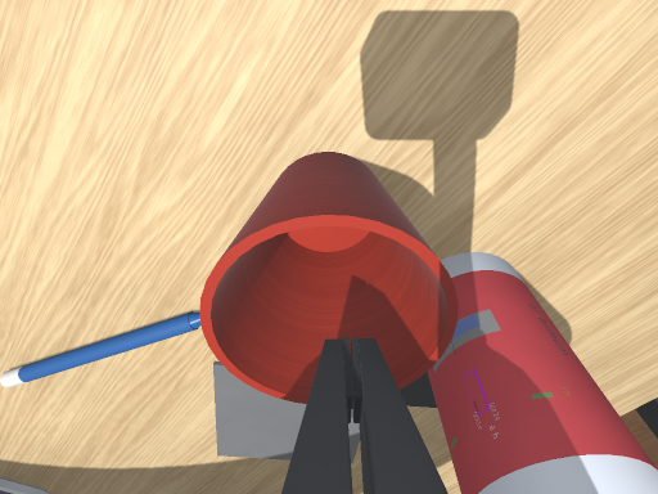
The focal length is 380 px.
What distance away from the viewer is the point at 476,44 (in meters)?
0.136

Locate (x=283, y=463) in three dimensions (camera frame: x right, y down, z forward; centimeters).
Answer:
(-3.5, 16.6, 28.9)

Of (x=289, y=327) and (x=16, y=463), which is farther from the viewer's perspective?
(x=16, y=463)

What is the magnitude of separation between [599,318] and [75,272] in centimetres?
27.9

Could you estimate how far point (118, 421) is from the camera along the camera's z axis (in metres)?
0.257

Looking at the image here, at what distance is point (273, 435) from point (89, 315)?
14.3cm

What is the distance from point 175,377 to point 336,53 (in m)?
0.203

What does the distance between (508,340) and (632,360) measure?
15.4 cm

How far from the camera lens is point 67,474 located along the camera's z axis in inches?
11.57

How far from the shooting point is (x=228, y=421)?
0.833 ft

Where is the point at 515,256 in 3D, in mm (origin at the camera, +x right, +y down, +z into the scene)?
(92, 5, 186)

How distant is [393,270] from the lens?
0.145 metres

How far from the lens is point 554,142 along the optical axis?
0.509 feet

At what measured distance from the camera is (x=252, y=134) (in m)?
0.152

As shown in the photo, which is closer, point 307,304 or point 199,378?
point 307,304

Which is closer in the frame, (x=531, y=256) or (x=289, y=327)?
(x=289, y=327)

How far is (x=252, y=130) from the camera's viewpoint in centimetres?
15.2
